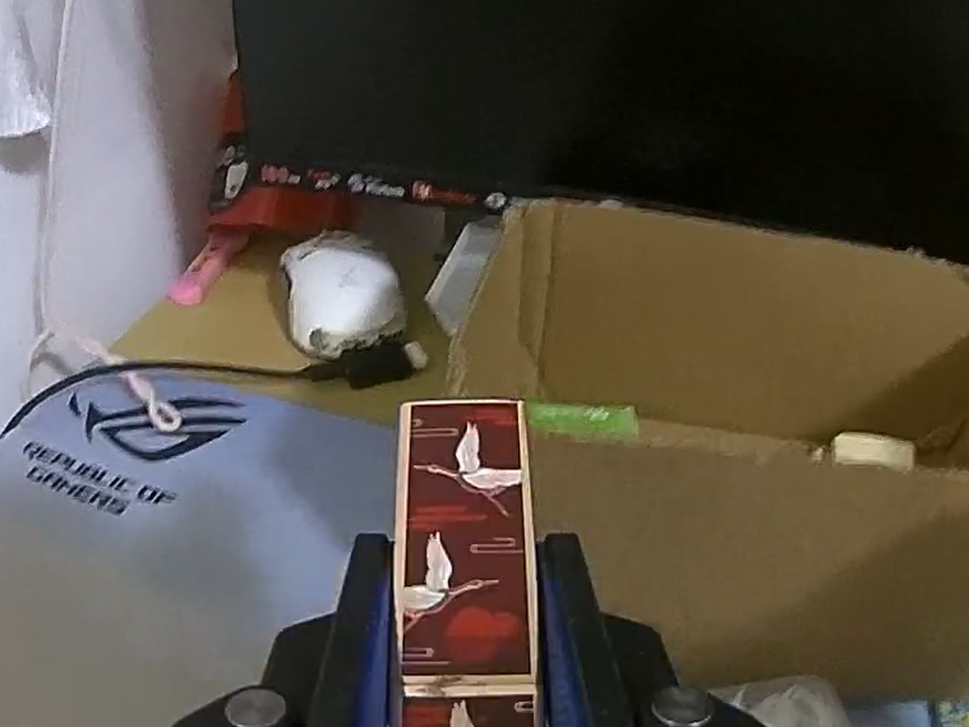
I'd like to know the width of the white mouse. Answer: Something like 6.1 cm.
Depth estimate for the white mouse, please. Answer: I'd estimate 40.4 cm.
